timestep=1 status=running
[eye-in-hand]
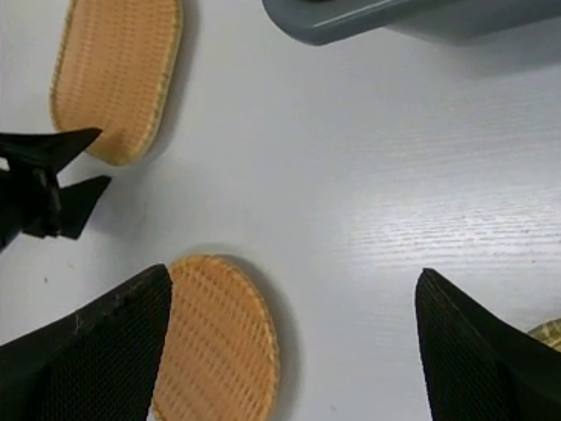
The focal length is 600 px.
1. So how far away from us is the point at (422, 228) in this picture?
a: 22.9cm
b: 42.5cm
b
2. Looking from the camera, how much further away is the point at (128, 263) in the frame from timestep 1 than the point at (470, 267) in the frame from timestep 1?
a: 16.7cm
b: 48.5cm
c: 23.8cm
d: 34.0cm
c
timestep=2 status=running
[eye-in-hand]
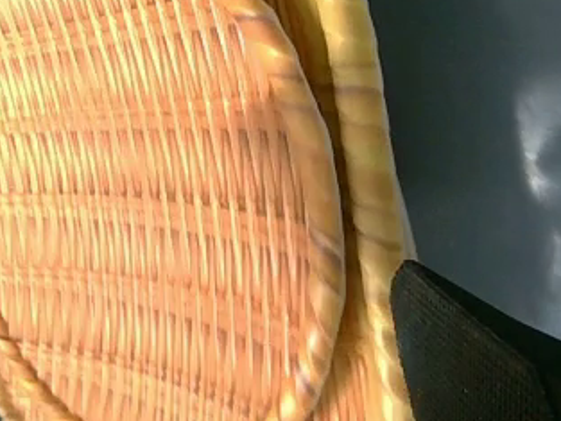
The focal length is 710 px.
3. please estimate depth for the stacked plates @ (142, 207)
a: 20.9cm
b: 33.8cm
a
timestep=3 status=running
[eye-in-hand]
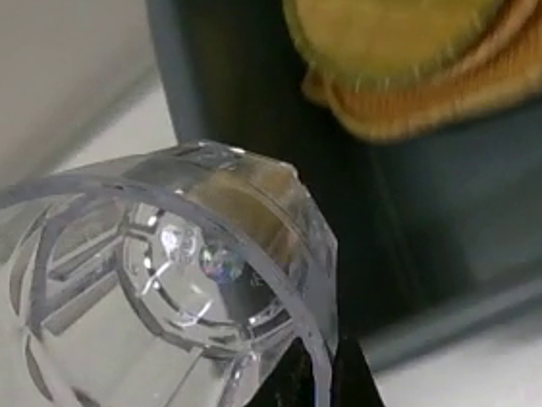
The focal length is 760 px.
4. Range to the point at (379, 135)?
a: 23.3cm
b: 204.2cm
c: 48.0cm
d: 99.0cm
c
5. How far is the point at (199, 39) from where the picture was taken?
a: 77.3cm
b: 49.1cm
b
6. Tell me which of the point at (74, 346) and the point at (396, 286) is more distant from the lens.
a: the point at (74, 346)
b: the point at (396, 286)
b
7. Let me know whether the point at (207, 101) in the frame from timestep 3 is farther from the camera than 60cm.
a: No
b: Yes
a
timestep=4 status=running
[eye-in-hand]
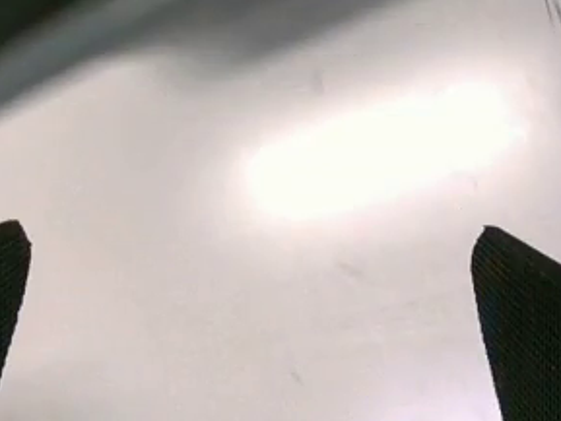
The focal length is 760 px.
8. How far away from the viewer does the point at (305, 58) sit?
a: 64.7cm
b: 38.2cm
b
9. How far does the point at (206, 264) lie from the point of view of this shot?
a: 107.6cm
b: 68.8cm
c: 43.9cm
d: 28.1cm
c
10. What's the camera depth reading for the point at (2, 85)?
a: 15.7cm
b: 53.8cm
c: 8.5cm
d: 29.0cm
d
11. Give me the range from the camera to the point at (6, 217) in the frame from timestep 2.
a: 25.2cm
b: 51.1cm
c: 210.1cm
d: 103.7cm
a
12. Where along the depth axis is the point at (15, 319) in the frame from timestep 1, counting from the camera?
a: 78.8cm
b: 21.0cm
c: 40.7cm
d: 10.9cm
a
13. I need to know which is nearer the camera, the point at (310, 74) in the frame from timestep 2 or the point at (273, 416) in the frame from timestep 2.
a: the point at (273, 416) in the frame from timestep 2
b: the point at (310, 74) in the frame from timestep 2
b
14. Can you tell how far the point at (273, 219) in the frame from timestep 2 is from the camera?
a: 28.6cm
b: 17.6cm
b
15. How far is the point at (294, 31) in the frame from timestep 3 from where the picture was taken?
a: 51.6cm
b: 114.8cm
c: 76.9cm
a
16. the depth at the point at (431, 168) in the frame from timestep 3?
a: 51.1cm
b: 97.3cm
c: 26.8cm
a
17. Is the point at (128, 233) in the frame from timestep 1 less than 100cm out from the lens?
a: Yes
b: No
a
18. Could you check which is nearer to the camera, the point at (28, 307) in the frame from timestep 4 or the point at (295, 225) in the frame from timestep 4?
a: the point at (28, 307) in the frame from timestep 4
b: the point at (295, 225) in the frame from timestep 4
b
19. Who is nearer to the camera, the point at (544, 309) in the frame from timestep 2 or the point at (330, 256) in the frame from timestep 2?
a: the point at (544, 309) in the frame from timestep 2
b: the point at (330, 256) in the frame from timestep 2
b
